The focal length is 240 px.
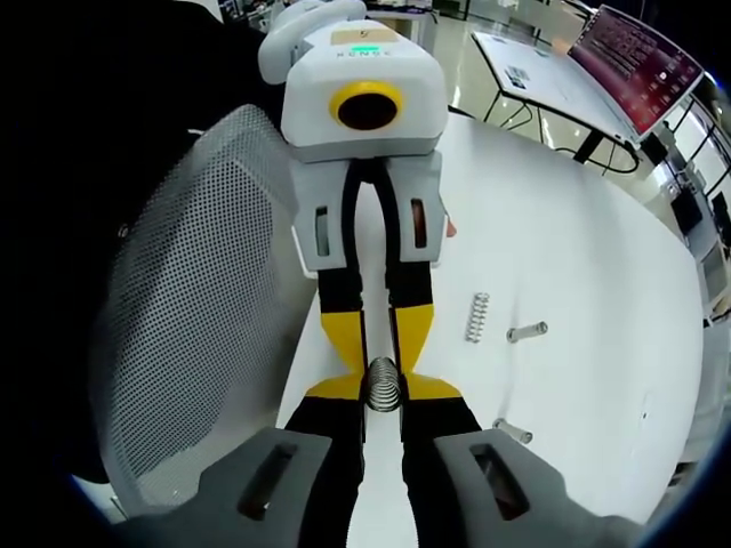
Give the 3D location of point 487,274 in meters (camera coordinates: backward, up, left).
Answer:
(-0.251, -0.006, -0.126)

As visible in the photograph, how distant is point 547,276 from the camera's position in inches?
9.75

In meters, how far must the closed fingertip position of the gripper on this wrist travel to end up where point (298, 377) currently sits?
0.130

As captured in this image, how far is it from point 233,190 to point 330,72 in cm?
15.1

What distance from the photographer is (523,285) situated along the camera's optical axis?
24.5 centimetres

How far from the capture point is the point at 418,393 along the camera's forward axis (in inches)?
3.33

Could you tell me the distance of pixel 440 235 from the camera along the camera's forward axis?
0.404 ft

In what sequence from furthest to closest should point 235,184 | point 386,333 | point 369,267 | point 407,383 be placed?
point 369,267 > point 386,333 > point 235,184 > point 407,383

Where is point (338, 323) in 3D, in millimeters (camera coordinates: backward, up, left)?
(-122, -28, 19)

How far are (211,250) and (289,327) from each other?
137 mm

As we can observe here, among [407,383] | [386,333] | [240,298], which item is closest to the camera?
[407,383]

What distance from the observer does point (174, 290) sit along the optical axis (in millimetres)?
137

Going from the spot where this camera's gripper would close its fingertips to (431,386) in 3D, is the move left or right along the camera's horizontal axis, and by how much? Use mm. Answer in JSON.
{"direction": "right", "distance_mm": 19}

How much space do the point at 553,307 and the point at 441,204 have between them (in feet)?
0.743

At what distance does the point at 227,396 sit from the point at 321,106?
0.841 feet

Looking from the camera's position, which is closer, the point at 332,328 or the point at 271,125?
the point at 332,328

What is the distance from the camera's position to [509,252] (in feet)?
0.855

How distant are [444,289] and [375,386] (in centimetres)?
16.2

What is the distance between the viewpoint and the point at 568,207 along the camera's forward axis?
0.949 ft

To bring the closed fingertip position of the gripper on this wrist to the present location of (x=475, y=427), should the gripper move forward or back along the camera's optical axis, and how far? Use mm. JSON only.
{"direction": "back", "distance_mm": 65}

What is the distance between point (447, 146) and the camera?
1.083ft

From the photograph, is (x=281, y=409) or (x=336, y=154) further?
(x=281, y=409)

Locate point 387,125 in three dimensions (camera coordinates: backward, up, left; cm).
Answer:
(-9.0, 6.1, -0.6)

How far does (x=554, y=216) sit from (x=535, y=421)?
281 millimetres

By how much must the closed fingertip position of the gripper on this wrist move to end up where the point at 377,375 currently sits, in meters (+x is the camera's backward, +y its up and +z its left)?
(0.010, 0.008, 0.003)

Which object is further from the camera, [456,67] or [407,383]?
[456,67]

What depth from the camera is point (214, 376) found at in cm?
17.4
